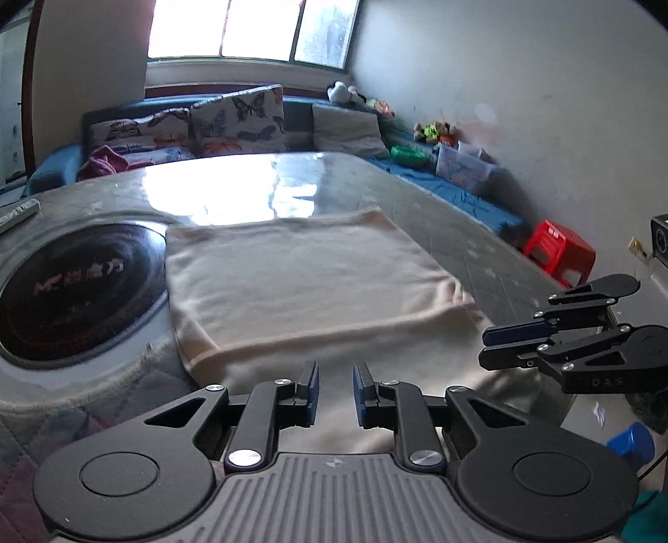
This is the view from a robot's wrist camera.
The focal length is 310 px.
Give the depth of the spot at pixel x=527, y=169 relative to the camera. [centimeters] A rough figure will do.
171 centimeters
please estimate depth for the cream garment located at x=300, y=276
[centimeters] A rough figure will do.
29 centimeters
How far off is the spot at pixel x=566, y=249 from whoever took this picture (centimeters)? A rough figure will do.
117 centimeters
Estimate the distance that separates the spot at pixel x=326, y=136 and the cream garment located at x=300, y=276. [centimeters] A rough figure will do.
209 centimeters
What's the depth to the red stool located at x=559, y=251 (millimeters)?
1205 millimeters
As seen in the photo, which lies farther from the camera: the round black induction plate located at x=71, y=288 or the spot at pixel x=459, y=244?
the spot at pixel x=459, y=244
